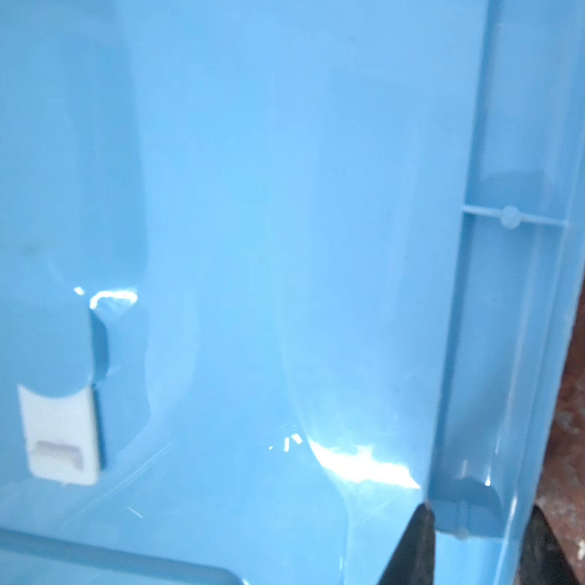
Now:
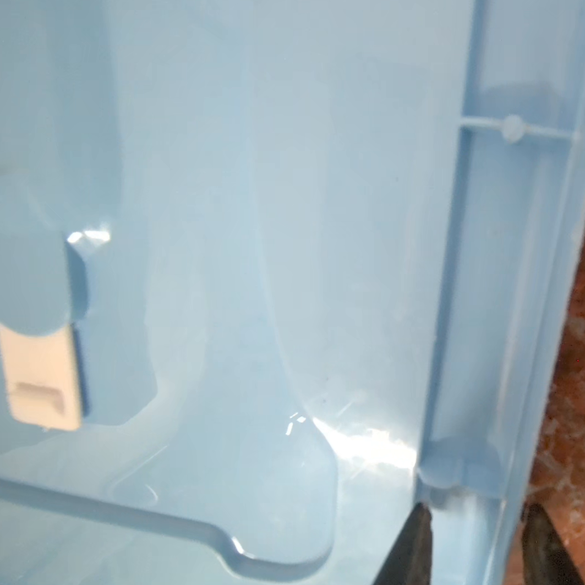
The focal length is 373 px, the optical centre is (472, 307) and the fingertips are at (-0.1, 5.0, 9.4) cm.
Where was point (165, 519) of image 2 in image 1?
[177, 565]
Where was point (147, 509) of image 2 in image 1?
[159, 556]
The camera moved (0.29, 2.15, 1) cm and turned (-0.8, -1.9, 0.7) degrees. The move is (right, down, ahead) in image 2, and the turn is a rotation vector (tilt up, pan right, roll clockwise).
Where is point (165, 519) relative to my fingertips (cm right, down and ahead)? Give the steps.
In image 1: (177, 565)
Lens distortion: small, but non-square pixels can throw off triangulation
Depth by eye: about 10.8 cm
Right of the camera: about -8.9 cm
Down from the camera: about 5.8 cm
From the fingertips = (right, down, depth) - fingertips = (-8.9, 5.8, 10.8) - (-0.1, 5.0, 9.4) = (-8.8, 0.8, 1.4) cm
Between the fingers? no
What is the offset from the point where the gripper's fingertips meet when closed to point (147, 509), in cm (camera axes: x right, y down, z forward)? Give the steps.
In image 1: (159, 556)
Lens distortion: small, but non-square pixels can throw off triangulation
Depth by eye: about 10.8 cm
Right of the camera: about -9.4 cm
Down from the camera: about 5.5 cm
From the fingertips = (right, down, depth) - fingertips = (-9.4, 5.5, 10.8) - (-0.1, 5.0, 9.4) = (-9.3, 0.5, 1.4) cm
Between the fingers? no
